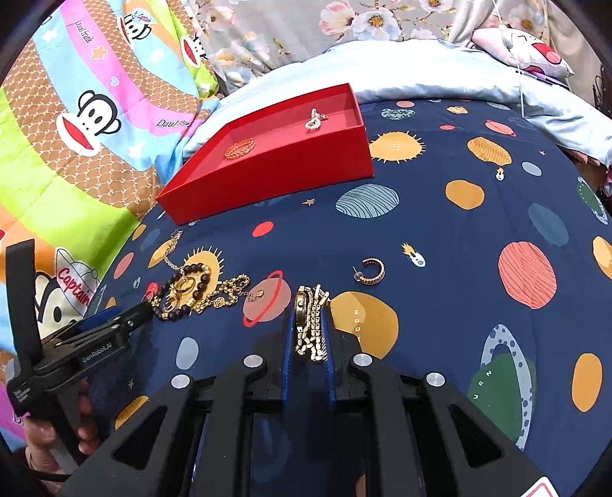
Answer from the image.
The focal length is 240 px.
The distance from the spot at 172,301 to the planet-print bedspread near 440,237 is 222 mm.
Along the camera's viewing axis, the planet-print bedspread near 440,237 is 137 mm out.
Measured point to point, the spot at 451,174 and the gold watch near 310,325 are 172 mm apart.
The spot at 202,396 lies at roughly 62 mm from the camera.
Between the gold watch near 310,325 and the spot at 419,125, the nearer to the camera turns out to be the gold watch near 310,325.
